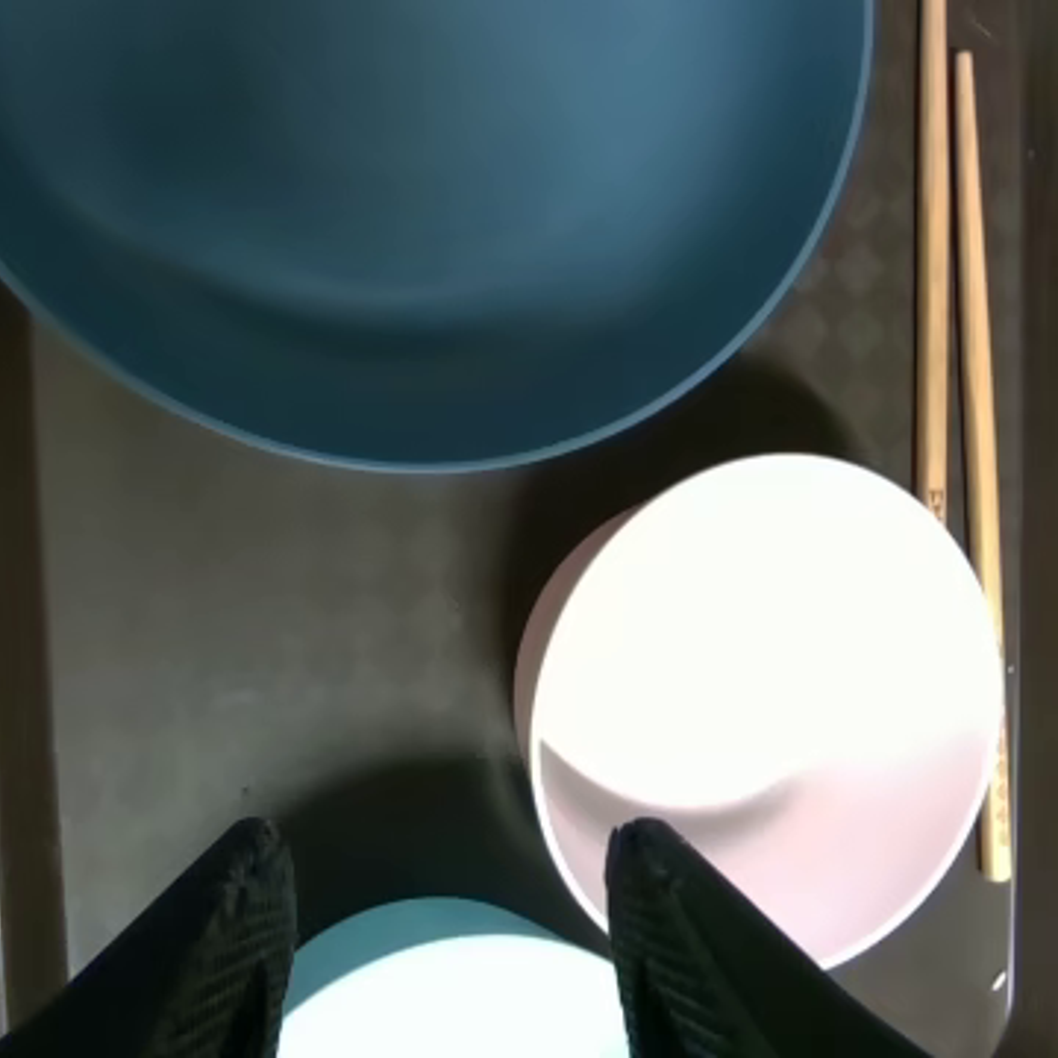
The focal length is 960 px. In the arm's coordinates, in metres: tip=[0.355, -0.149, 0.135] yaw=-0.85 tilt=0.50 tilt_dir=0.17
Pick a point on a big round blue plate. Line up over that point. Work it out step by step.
Big round blue plate: at (412, 224)
Spot straight below the gripper: (276, 651)
Gap right in the image ≈ 0.032 m
Gap up in the image ≈ 0.105 m
Image right, in the arm's axes = (cos(yaw), sin(yaw)) = (cos(-0.85), sin(-0.85)) = (0.660, -0.751)
Image up, in the arm's axes = (-sin(yaw), cos(yaw)) = (0.751, 0.660)
Move = gap right × image right + gap up × image up = 0.032 × (0.660, -0.751) + 0.105 × (0.751, 0.660) = (0.100, 0.045) m
New position = tip + move = (0.355, -0.149) + (0.100, 0.045) = (0.455, -0.104) m
Length of the move = √(0.100² + 0.045²) = 0.110 m
Lined up before moving (within 0.02 m)? 0.110 ≥ 0.02, so no
